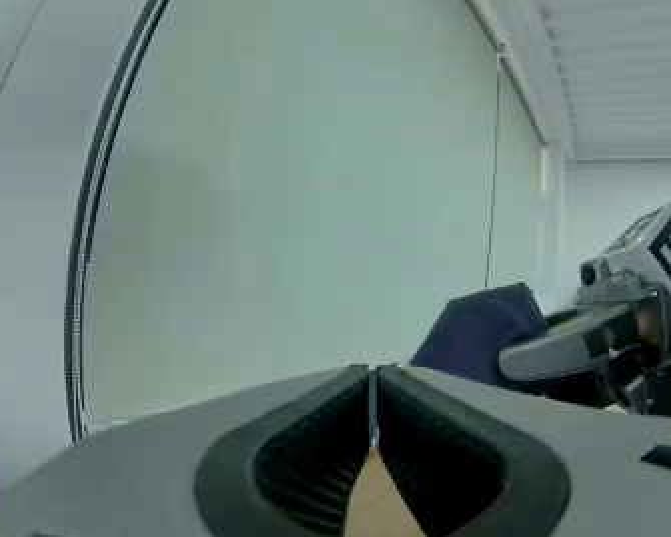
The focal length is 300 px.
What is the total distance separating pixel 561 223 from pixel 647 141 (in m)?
1.749

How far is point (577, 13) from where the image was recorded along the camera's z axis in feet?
4.525

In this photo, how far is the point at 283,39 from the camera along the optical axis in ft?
1.905

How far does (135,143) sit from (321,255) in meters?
0.468

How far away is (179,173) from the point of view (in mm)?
497

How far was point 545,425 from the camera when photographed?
0.058 meters

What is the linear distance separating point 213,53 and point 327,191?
40.4cm

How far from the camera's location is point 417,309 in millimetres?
1098

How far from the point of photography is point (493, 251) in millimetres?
1688

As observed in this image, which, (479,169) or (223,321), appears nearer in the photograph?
(223,321)

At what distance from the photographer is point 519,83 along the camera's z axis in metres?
1.965

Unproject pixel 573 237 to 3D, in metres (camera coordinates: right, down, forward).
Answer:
(3.200, -0.330, 3.346)

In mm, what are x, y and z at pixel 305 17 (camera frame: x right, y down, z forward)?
(-92, -624, 606)

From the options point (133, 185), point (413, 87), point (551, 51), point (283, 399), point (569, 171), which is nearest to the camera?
point (283, 399)

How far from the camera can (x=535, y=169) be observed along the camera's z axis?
2570 mm

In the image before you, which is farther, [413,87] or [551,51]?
[551,51]

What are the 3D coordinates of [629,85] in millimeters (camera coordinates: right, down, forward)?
(2865, -1710, 1795)

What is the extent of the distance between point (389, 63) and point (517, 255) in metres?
1.892

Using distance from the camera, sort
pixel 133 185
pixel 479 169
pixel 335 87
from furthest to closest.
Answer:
1. pixel 479 169
2. pixel 335 87
3. pixel 133 185

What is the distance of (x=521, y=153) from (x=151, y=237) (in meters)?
2.635

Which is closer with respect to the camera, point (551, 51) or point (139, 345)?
point (139, 345)

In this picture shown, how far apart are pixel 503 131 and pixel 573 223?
265.7cm

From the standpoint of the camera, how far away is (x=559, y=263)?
9.424 feet
